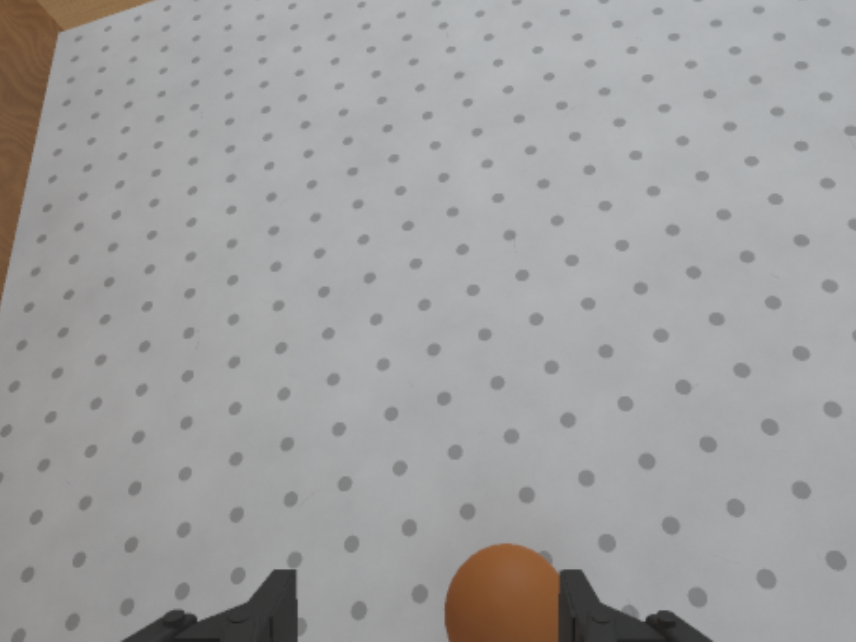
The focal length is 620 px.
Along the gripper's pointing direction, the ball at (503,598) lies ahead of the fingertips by 8.4 cm.
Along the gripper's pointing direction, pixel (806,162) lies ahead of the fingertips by 23.8 cm.
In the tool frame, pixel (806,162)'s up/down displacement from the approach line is 14.6 cm up.
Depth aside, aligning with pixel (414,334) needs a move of 2.3 cm to the left and 3.8 cm up.
